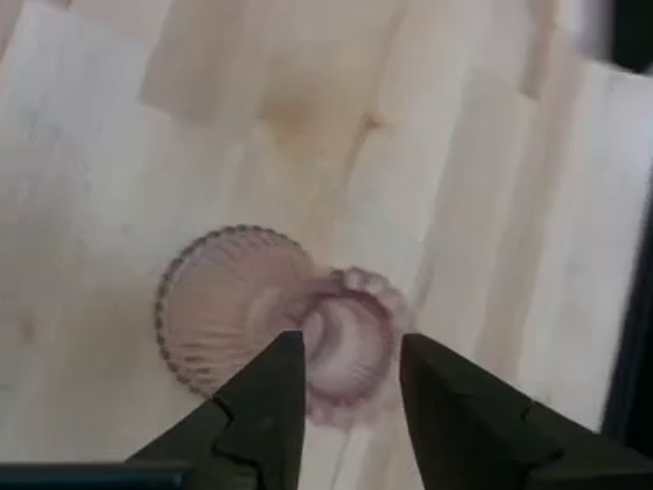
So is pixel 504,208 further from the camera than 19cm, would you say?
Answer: yes
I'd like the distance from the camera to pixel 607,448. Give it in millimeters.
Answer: roughly 63mm
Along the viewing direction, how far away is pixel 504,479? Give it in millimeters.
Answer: roughly 64mm
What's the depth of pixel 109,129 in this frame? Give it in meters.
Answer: roughly 0.185m
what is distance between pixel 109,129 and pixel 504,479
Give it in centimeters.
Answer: roughly 17.0cm
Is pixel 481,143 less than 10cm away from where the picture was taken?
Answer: no
